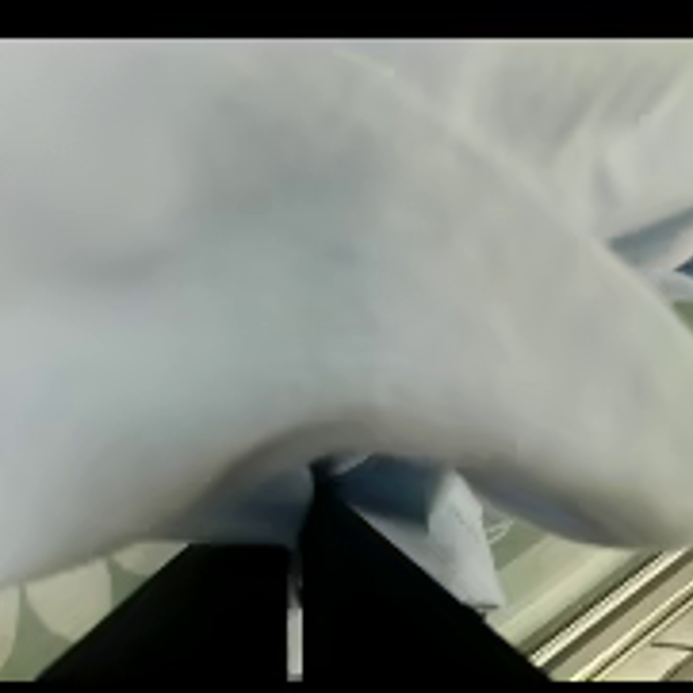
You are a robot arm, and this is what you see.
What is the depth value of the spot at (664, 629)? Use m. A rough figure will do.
0.33
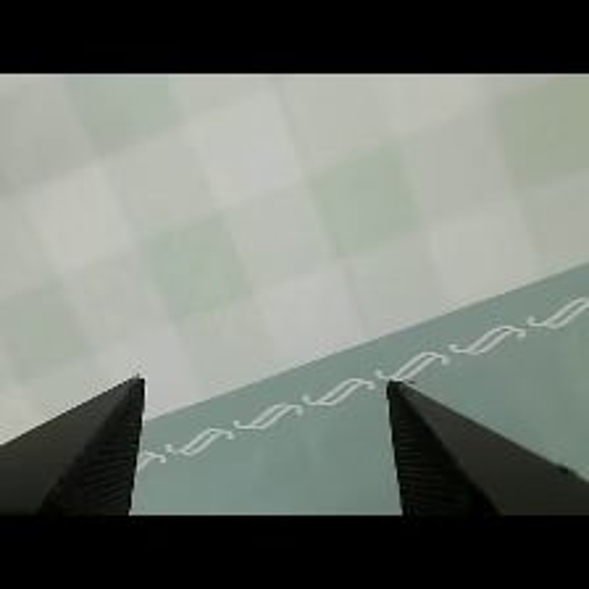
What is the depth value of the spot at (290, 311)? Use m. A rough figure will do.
0.28
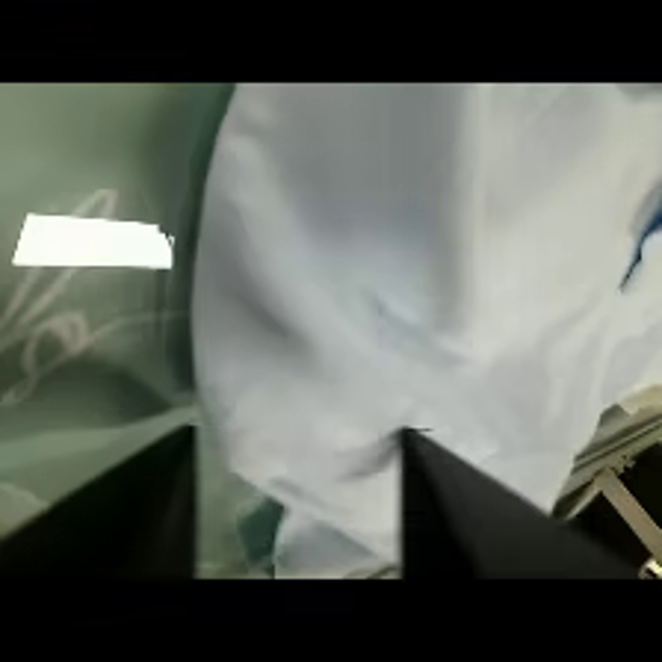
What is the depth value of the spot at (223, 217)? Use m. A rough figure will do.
0.14
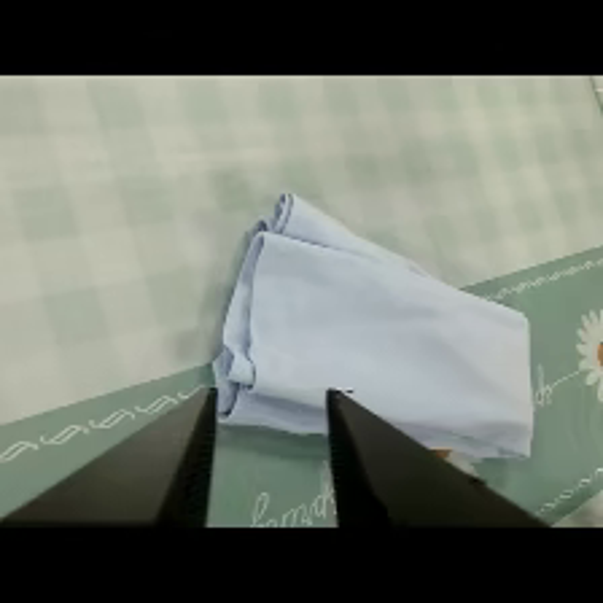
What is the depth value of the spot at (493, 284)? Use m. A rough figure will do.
0.70
